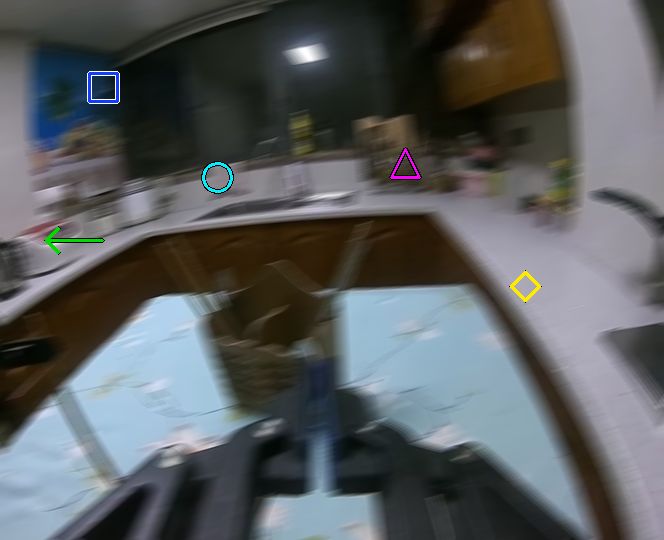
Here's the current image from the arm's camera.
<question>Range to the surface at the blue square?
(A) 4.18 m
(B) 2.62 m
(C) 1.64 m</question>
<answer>(C)</answer>
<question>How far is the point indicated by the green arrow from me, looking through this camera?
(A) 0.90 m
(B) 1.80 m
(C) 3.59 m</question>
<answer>(A)</answer>
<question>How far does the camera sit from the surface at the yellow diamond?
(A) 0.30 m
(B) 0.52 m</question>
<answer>(B)</answer>
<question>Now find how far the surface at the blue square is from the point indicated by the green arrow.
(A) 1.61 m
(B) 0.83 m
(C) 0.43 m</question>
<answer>(A)</answer>
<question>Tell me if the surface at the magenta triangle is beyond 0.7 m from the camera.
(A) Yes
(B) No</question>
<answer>(A)</answer>
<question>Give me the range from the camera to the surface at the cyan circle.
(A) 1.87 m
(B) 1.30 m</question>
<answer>(A)</answer>
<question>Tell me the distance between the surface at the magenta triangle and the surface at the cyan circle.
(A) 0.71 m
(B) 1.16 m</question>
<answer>(B)</answer>
